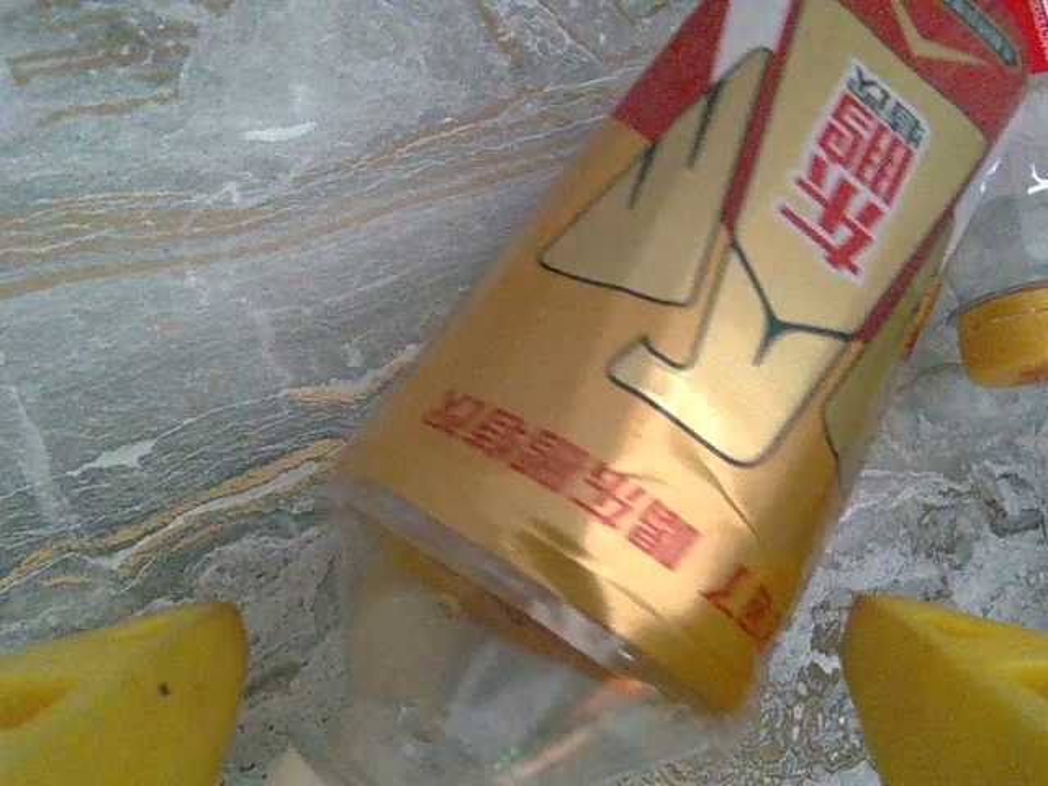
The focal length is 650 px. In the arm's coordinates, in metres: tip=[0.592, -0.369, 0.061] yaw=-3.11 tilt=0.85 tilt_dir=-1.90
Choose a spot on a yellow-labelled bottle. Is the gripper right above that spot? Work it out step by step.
Yellow-labelled bottle: at (704, 377)
Spot straight below the gripper: (541, 635)
Error right in the image ≈ 0.008 m
Error up in the image ≈ 0.030 m
Image right, in the arm's axes = (cos(yaw), sin(yaw)) = (cos(-3.11), sin(-3.11)) = (-1.000, -0.032)
Image up, in the arm's axes = (-sin(yaw), cos(yaw)) = (0.032, -1.000)
Move = error right * image right + error up * image up = 0.008 * (-1.000, -0.032) + 0.030 * (0.032, -1.000) = (-0.007, -0.030) m
Goal = tip + move = (0.592, -0.369) + (-0.007, -0.030) = (0.585, -0.399) m
Length of the move = sqrt((-0.007)^2 + (-0.030)^2) = 0.031 m
Lined up (within 0.02 m)? 0.031 >= 0.02, so no
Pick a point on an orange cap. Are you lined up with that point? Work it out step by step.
Orange cap: at (1002, 333)
Spot straight below the gripper: (541, 635)
Error right in the image ≈ 0.118 m
Error up in the image ≈ 0.066 m
Image right, in the arm's axes = (cos(yaw), sin(yaw)) = (cos(-3.11), sin(-3.11)) = (-1.000, -0.032)
Image up, in the arm's axes = (-sin(yaw), cos(yaw)) = (0.032, -1.000)
Move = error right * image right + error up * image up = 0.118 * (-1.000, -0.032) + 0.066 * (0.032, -1.000) = (-0.116, -0.070) m
Goal = tip + move = (0.592, -0.369) + (-0.116, -0.070) = (0.476, -0.439) m
Length of the move = sqrt((-0.116)^2 + (-0.070)^2) = 0.135 m
Lined up (within 0.02 m)? 0.135 >= 0.02, so no
